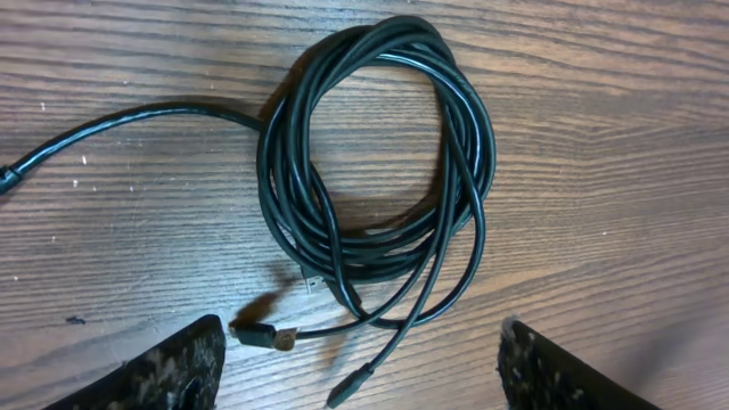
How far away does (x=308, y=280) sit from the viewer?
188 mm

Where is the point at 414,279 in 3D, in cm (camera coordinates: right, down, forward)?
(2.3, 3.4, 17.3)

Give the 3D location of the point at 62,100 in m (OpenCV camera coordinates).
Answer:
(-0.115, -0.040, 0.139)

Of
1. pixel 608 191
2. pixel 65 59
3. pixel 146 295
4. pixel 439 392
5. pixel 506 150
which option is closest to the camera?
pixel 65 59

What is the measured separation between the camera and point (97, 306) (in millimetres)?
171

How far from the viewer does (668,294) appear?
28.0cm

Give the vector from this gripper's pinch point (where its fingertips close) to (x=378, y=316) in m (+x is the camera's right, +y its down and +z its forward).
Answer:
(0.007, 0.016, 0.073)

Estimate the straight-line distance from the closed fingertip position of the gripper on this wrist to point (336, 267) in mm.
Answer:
66

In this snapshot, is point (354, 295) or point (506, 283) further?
point (506, 283)

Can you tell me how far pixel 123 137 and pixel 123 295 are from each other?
7.6 centimetres

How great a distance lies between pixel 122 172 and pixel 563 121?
216mm

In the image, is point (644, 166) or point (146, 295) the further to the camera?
point (644, 166)

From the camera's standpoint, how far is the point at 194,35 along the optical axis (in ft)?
0.47

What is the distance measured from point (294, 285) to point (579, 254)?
183mm

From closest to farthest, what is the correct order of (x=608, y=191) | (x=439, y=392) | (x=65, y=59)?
(x=65, y=59)
(x=608, y=191)
(x=439, y=392)

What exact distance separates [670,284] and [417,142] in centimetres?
24.2

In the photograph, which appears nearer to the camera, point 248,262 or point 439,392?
point 248,262

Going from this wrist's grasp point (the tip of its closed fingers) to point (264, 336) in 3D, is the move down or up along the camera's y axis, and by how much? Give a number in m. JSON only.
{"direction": "down", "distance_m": 0.030}

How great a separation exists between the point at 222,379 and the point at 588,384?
0.20 metres

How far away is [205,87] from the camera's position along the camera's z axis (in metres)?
0.15

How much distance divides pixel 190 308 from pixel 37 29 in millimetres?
129

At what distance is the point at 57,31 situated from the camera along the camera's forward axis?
0.13 m

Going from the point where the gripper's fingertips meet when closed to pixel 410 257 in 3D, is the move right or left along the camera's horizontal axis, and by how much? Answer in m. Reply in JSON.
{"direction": "right", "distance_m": 0.023}

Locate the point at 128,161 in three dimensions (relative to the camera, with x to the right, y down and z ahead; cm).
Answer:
(-9.9, -1.9, 15.2)

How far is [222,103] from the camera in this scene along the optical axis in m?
0.15

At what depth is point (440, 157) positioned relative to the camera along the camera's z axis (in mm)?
189

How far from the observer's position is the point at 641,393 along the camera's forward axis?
12.73 inches
